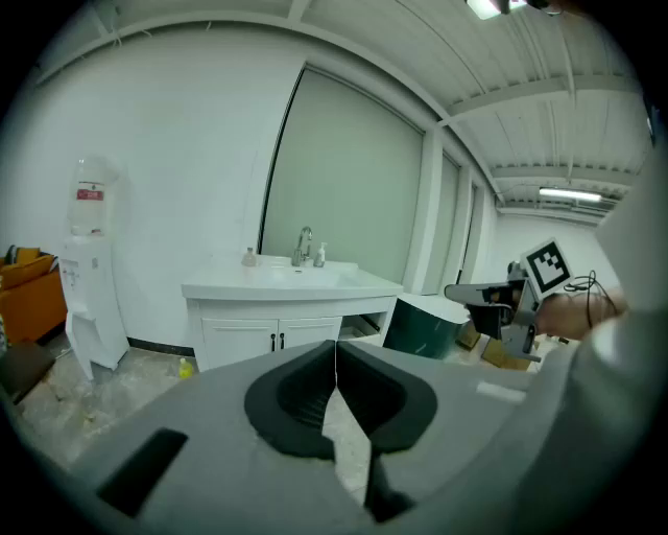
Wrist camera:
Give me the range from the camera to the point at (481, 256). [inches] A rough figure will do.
98

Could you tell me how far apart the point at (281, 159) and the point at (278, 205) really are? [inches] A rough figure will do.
14

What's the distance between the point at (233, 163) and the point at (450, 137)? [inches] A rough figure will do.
100

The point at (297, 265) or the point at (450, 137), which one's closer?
point at (297, 265)

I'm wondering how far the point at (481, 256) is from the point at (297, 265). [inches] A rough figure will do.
139

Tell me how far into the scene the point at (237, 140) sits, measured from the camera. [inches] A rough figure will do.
28

